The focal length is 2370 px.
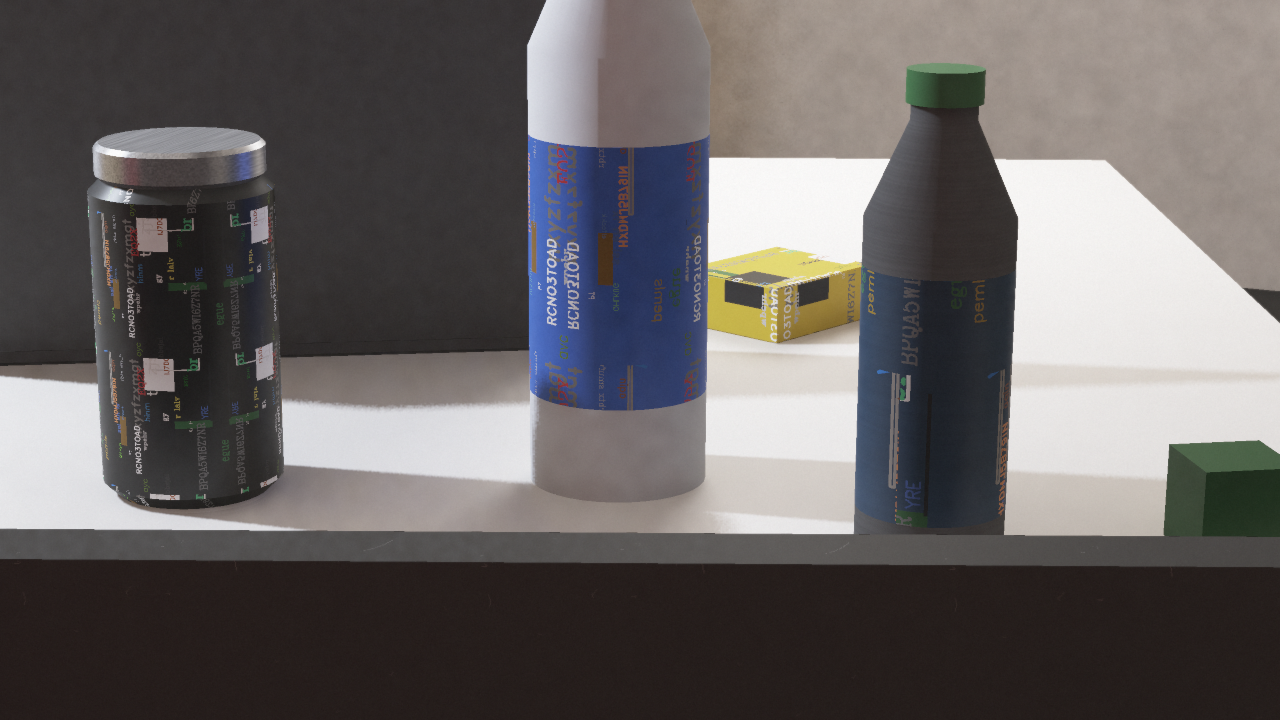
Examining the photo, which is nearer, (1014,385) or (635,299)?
(635,299)

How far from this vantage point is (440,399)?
3.758ft

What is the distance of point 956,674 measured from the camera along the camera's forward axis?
512 mm

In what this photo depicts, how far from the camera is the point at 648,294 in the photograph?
3.188 ft

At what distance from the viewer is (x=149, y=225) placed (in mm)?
945

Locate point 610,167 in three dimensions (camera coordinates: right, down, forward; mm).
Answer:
(-12, -78, 956)

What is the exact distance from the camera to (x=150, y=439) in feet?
3.177

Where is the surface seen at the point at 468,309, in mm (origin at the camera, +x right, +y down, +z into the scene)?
(-88, -26, 1222)

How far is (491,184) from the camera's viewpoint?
1.193 metres

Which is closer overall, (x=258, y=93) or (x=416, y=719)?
(x=416, y=719)

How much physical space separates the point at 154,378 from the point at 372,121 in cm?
25.2

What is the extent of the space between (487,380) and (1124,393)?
314 mm

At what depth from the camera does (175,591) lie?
20.02 inches

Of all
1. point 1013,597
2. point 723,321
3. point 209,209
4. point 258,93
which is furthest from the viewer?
point 723,321

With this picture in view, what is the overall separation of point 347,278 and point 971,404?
0.411 metres

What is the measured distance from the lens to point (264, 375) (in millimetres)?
982

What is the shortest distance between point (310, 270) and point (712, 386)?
21.3 cm
